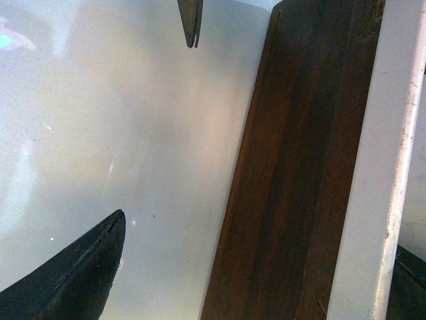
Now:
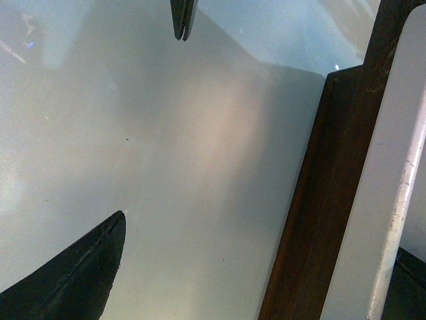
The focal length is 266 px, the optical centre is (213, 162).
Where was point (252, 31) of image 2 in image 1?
out of view
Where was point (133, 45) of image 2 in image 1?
out of view
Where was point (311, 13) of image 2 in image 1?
out of view
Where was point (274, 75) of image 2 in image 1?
out of view
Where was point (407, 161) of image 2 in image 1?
moved
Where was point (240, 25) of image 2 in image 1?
out of view
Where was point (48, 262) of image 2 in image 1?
on the gripper
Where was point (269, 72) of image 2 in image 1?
out of view
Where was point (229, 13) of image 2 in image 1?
out of view
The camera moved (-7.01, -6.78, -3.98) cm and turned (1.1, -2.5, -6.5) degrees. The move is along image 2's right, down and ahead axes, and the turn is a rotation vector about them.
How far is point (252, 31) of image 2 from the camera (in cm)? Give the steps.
Same point in image 1: out of view, so can't triangulate
Depth by eye ≈ 24.6 cm
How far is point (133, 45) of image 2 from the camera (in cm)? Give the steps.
Same point in image 1: out of view, so can't triangulate
Depth by eye ≈ 19.1 cm
